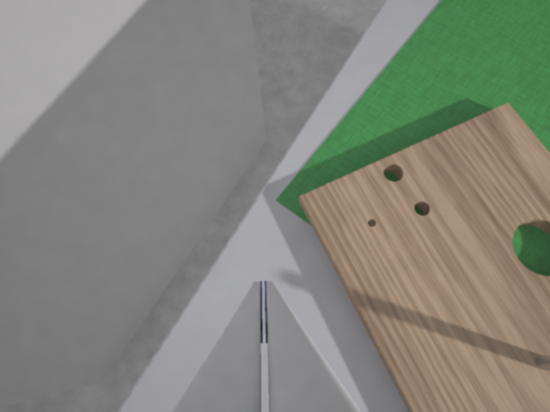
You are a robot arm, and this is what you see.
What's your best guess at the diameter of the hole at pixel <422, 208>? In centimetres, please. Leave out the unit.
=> 1
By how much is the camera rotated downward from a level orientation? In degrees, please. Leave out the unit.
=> 70
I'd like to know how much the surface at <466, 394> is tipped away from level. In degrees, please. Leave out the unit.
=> 0
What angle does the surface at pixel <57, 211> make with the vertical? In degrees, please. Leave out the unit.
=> 0
